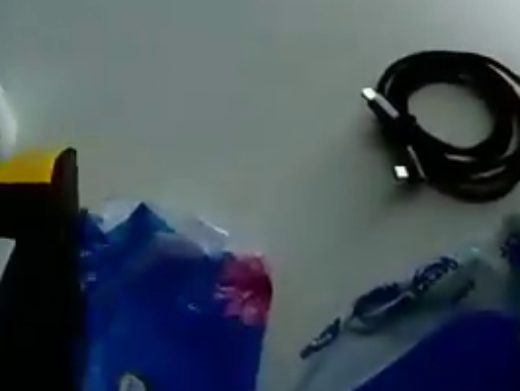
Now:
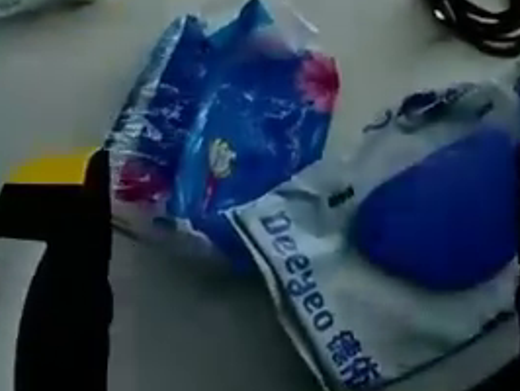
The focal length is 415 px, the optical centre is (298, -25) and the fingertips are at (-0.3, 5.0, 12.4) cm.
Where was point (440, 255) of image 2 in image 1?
out of view
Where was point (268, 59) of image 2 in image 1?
[179, 260]
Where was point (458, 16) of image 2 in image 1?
[425, 162]
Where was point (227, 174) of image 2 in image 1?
out of view
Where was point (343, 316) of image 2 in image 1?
out of view
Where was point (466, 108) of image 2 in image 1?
[439, 296]
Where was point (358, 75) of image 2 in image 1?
[300, 261]
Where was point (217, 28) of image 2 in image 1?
[114, 224]
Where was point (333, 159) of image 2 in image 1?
out of view
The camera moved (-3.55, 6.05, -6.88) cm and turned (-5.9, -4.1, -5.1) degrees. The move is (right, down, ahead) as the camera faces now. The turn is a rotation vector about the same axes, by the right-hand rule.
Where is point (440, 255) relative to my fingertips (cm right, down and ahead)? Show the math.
In image 1: out of view, so can't triangulate
Depth by eye ≈ 15.1 cm
Right of the camera ≈ 6.6 cm
Down from the camera ≈ 12.9 cm
Offset = (right, down, depth) − fingertips = (6.6, 12.9, 15.1) − (-0.3, 5.0, 12.4) = (6.9, 7.9, 2.7) cm
Would the fingertips close on that exact spot? no
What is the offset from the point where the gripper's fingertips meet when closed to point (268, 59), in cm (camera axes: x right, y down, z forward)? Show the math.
In image 1: (179, 260)
Lens distortion: too large to triangulate
Depth by eye ≈ 22.4 cm
Right of the camera = (x − centre x) × depth / focal length = (268 − 298) × 22.4 / 415 = -1.6 cm
Down from the camera = (y − centre y) × depth / focal length = (59 − (-25)) × 22.4 / 415 = 4.5 cm
Offset = (right, down, depth) − fingertips = (-1.6, 4.5, 22.4) − (-0.3, 5.0, 12.4) = (-1.3, -0.5, 10.0) cm
Would the fingertips close on that exact spot? no
